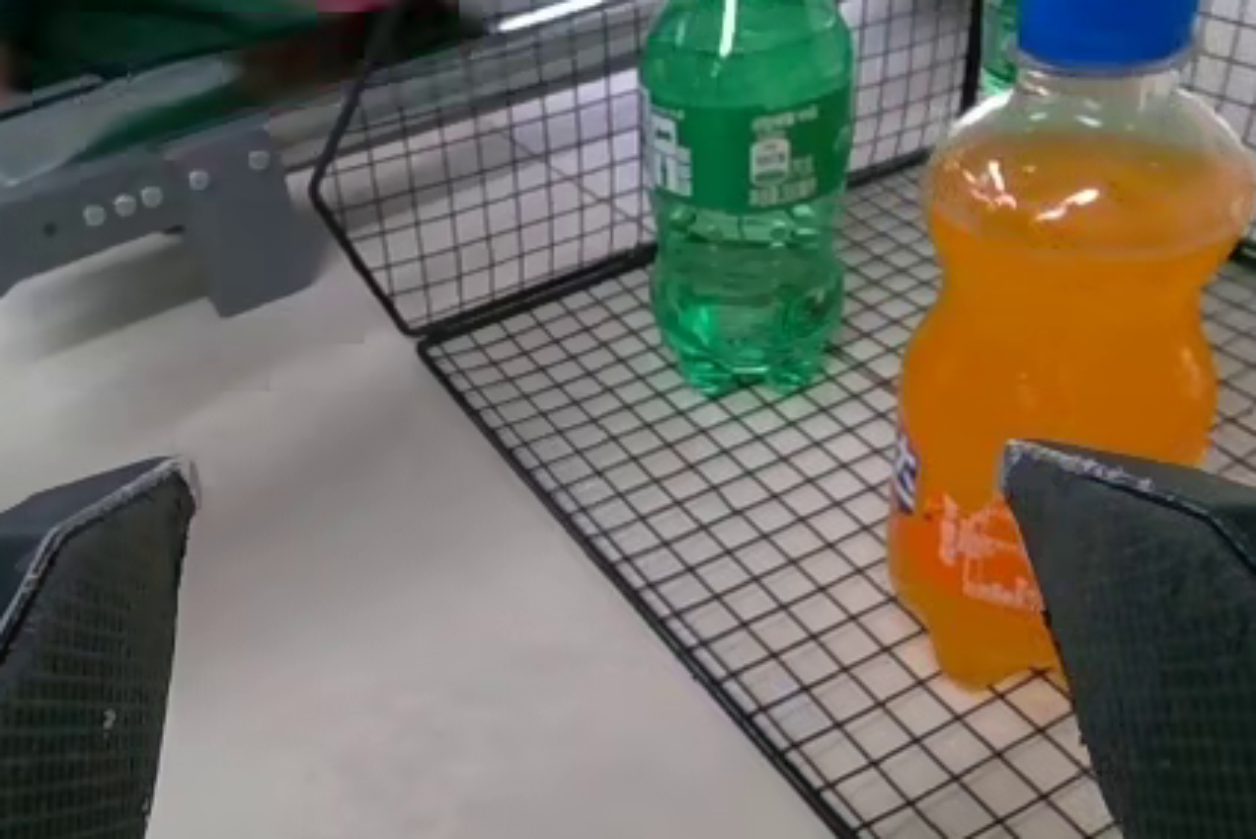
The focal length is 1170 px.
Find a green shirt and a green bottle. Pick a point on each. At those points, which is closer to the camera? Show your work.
Green shirt: pixel (75, 7), depth ~ 77.3 cm
Green bottle: pixel (747, 69), depth ~ 32.5 cm
Comparison: 32.5 < 77.3
Answer: green bottle
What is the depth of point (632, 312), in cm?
43.2
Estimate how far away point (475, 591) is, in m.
0.330
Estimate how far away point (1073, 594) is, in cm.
9.3
